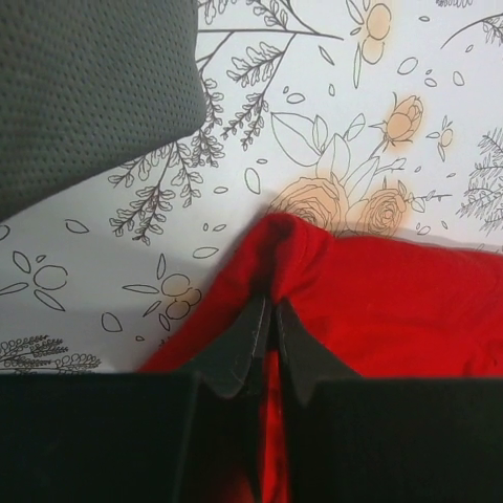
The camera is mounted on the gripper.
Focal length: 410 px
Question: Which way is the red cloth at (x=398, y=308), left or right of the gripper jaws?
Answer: right

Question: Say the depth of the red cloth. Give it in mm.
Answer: 208 mm

